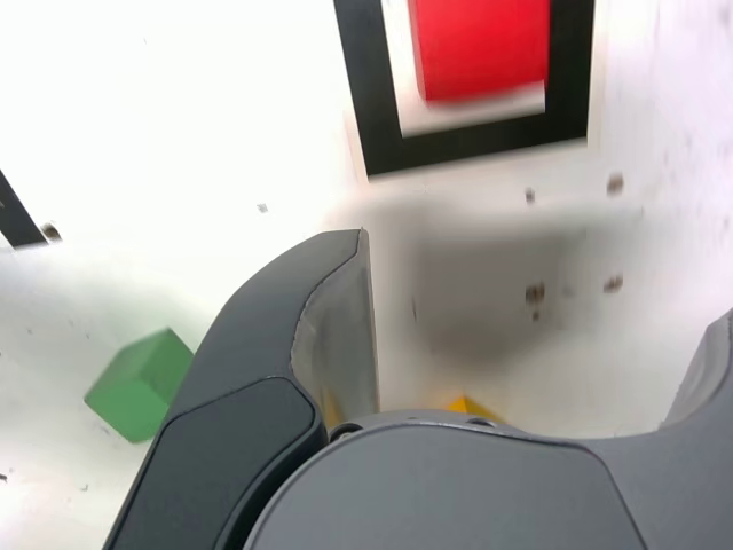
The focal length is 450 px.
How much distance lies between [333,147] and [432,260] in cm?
7.5

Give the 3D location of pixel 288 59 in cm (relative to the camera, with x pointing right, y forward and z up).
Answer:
(-3.1, 18.2, 8.8)

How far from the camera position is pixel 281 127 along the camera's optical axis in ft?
0.642

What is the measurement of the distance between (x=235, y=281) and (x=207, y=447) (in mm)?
179

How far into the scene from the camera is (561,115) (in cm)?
18.9

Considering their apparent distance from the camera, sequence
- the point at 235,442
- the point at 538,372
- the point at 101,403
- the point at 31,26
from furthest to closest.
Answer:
the point at 538,372 > the point at 101,403 > the point at 31,26 > the point at 235,442

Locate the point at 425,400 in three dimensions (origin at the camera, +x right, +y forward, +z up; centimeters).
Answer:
(3.9, 27.9, -7.8)

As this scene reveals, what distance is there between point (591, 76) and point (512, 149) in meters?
0.041

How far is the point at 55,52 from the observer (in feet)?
0.600

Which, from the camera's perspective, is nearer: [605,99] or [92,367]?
[605,99]

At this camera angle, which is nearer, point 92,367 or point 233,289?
point 233,289

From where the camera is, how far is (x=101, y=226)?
22.3cm

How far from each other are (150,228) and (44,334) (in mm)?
107

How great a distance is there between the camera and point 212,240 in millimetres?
225

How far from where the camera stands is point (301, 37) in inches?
6.99

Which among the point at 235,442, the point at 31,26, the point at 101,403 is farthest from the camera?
the point at 101,403

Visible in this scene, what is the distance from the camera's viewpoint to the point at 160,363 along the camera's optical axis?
238mm

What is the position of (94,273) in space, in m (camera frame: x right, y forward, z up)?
(-0.144, 0.238, 0.001)

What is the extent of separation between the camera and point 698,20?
0.170 metres

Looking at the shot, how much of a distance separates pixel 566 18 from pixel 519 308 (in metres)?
0.137

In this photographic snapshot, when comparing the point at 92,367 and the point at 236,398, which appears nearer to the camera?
the point at 236,398

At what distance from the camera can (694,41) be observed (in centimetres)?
17.4

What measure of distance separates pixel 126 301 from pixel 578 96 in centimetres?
24.6
